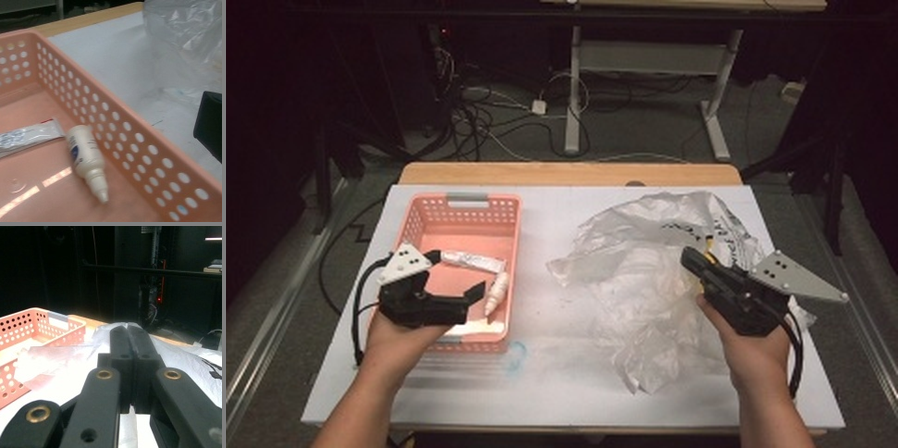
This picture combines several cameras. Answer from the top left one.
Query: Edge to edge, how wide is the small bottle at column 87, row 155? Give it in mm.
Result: About 31 mm.
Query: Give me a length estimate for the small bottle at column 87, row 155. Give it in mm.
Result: About 76 mm.
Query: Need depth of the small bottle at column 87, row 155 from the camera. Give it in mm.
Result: About 202 mm.
